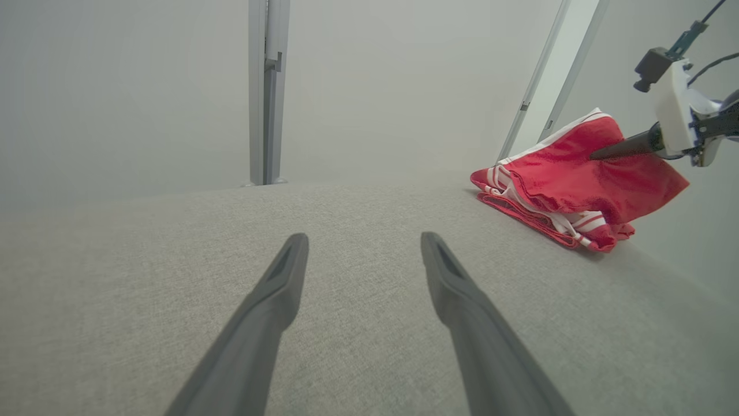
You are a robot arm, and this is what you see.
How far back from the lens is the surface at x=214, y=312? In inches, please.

6.3

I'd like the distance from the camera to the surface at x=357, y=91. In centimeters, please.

66.6

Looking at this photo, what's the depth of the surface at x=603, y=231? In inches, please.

12.1

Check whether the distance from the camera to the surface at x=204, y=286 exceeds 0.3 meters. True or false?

false

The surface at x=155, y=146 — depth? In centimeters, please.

47.0

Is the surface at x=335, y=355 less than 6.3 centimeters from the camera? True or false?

false

